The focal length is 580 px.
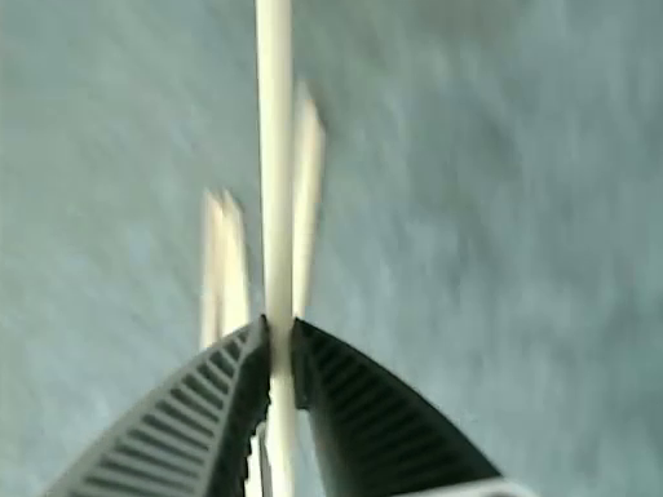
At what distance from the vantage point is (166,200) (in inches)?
13.25

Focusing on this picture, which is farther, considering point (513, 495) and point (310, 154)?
point (310, 154)

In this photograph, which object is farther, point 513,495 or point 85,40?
point 85,40

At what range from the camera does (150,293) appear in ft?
1.150

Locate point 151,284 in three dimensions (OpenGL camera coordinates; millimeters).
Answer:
(-107, -22, -349)

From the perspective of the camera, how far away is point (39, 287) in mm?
389

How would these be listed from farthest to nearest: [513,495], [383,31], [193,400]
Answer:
[383,31], [193,400], [513,495]

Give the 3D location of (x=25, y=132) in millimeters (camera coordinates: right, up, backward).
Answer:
(-196, 75, -376)

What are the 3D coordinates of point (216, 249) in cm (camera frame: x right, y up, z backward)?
(-6.4, -0.1, -32.6)

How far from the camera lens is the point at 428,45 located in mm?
263

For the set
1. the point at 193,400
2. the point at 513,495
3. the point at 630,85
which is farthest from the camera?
the point at 630,85

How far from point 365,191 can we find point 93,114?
0.179 m

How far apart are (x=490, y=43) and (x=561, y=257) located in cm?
9.8

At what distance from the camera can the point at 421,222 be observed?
275mm

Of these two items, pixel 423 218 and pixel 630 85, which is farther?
pixel 423 218

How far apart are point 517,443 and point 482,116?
149 millimetres

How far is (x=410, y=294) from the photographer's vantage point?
28.2cm

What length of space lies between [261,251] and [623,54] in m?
0.191

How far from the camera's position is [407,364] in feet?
0.938

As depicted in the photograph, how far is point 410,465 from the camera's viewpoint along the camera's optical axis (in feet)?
0.286

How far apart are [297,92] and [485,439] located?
191 millimetres

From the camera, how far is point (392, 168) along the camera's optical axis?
278 millimetres
